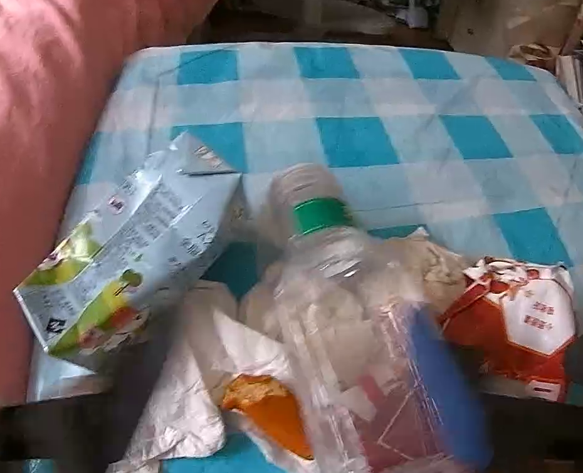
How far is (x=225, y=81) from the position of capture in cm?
31.8

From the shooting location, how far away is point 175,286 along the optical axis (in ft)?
0.571

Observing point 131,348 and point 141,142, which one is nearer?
point 131,348

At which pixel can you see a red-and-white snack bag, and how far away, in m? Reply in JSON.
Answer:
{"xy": [513, 324], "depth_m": 0.154}

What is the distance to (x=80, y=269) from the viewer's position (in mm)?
165

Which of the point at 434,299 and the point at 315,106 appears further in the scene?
the point at 315,106

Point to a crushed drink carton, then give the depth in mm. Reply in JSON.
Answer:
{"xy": [125, 261], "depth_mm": 168}

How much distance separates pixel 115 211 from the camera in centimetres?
18.0

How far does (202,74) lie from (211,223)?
20.9cm

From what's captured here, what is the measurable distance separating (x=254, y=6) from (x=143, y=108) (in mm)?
880

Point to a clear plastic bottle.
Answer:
(326, 303)

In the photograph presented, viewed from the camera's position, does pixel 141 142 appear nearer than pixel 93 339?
No

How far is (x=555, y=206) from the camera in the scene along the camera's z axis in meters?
0.261

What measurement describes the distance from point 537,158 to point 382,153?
0.152m

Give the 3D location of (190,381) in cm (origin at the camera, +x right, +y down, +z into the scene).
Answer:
(-4.7, 6.9, 17.0)

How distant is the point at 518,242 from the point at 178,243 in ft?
0.732

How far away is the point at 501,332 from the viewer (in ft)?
0.510

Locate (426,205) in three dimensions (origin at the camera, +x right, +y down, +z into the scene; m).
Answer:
(0.093, -0.020, 0.255)

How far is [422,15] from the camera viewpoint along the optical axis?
4.133ft

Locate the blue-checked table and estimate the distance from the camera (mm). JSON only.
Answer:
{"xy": [419, 116], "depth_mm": 308}

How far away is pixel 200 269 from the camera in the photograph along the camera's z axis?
18.4 centimetres
